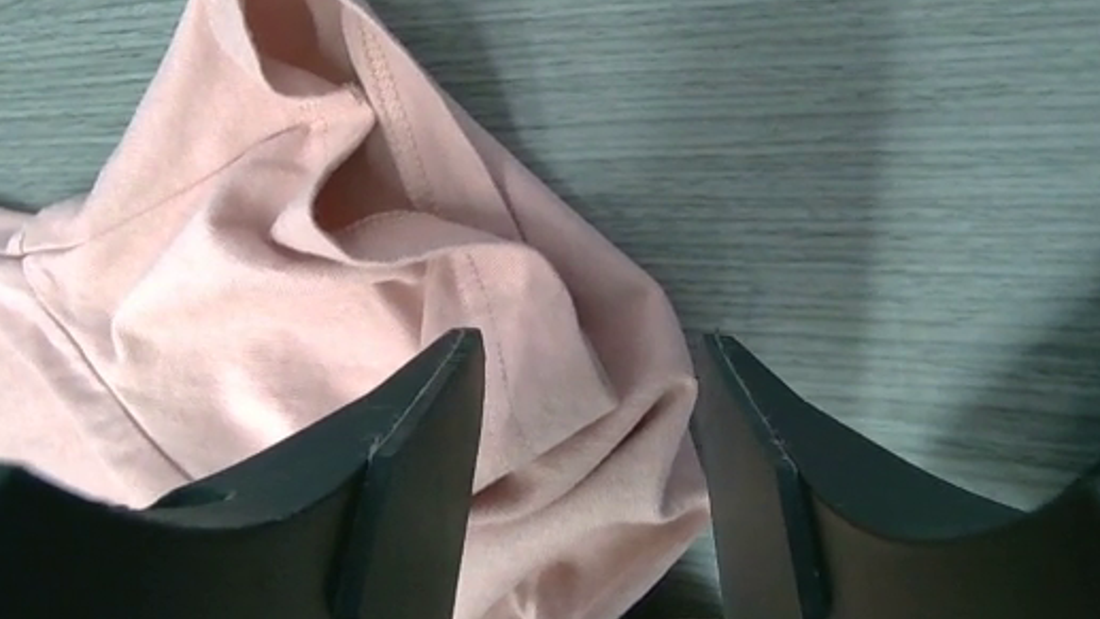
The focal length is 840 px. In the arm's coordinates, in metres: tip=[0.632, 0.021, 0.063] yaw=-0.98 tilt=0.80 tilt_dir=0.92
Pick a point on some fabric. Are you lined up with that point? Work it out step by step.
Fabric: pixel (298, 211)
Going straight down, the gripper lands at: (623, 323)
Offset right in the image ≈ -0.070 m
Offset up in the image ≈ 0.021 m
Image right, in the arm's axes = (cos(yaw), sin(yaw)) = (cos(-0.98), sin(-0.98)) = (0.557, -0.830)
Image up, in the arm's axes = (-sin(yaw), cos(yaw)) = (0.830, 0.557)
Move = offset right × image right + offset up × image up = -0.070 × (0.557, -0.830) + 0.021 × (0.830, 0.557) = (-0.022, 0.070) m
Target = tip + move = (0.632, 0.021) + (-0.022, 0.070) = (0.610, 0.091) m
Distance to move = √((-0.022)² + 0.070²) = 0.073 m
Lined up (within 0.02 m)? 0.073 ≥ 0.02, so no
